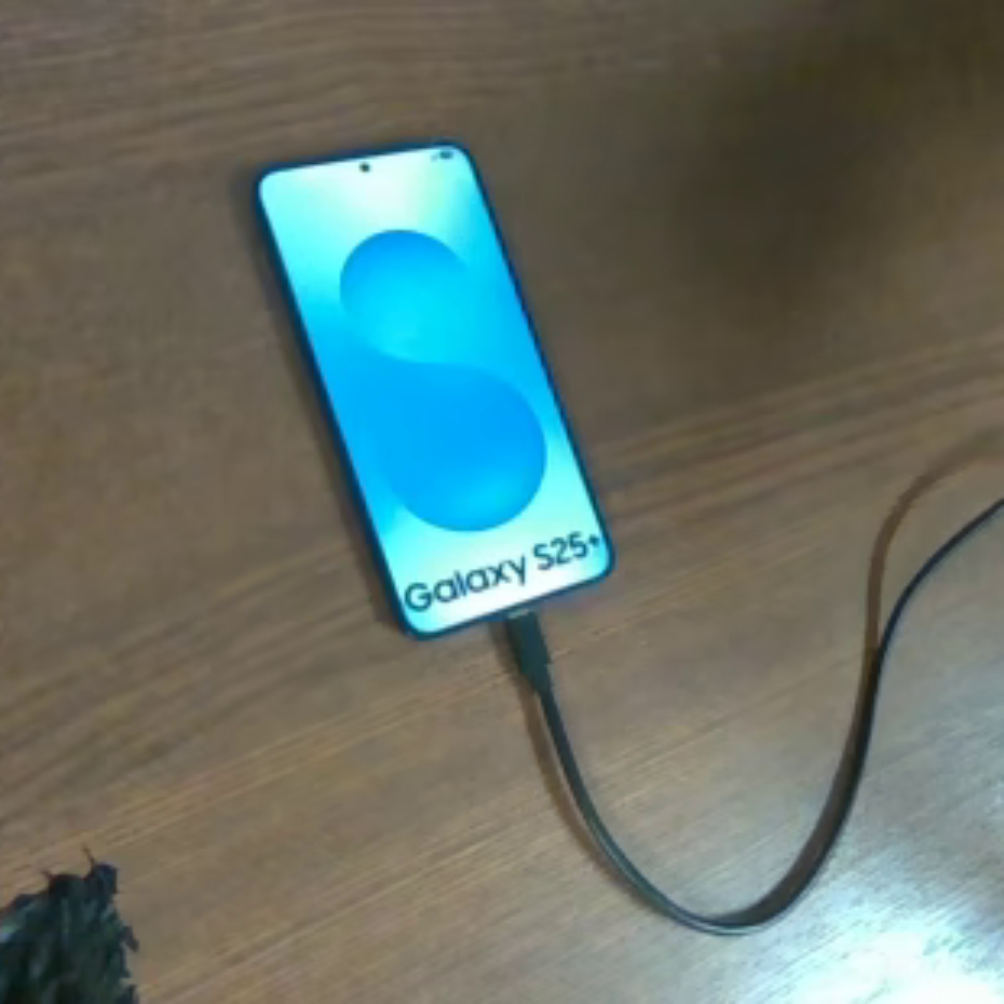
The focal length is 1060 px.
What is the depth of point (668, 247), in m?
0.396
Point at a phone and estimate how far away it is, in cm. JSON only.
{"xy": [471, 484], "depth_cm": 34.3}
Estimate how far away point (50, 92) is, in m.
0.321
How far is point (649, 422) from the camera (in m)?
0.380
